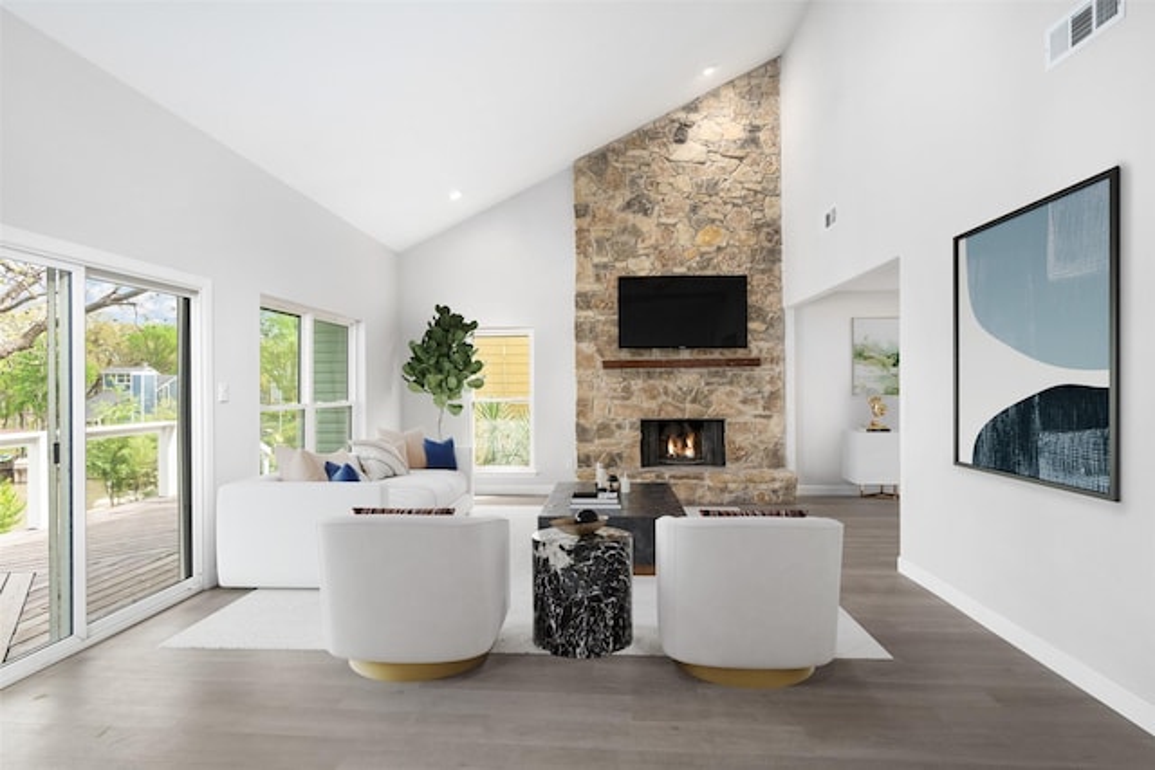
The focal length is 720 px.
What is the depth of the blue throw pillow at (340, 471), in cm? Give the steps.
Edge pixels: (325, 472), (360, 473)
Real span ≈ 21.9 cm
Span in the image = √((360 - 325)² + (473 - 472)²) = 35 px
Depth = focal length · real span / span in the image = 720 · 21.9 / 35 = 450.5 cm
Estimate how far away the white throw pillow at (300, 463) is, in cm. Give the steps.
Edge pixels: (275, 463), (324, 463)
Real span ≈ 31.2 cm
Span in the image = 324 - 275 = 49 px
Depth = focal length · real span / span in the image = 720 · 31.2 / 49 = 458.4 cm
